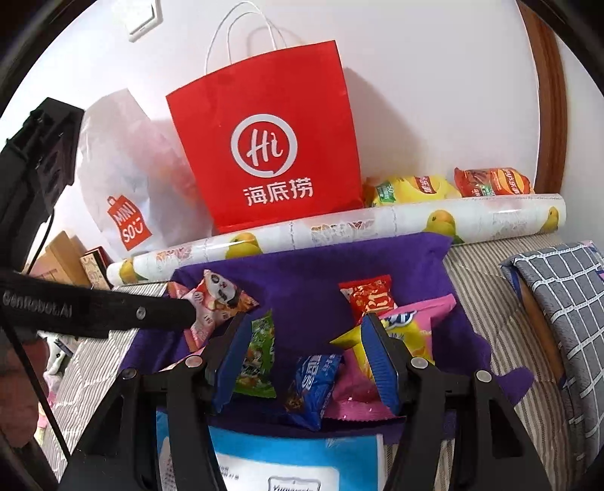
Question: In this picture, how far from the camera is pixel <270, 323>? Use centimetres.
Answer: about 17.6 cm

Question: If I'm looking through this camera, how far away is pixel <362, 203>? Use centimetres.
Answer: about 30.3 cm

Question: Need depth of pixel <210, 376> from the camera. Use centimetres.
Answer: about 6.9 cm

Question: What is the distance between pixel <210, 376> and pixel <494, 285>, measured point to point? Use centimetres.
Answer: about 29.6 cm

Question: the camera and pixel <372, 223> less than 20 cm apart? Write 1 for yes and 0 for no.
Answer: 0

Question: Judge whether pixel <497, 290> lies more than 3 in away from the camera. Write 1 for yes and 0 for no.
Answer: 1

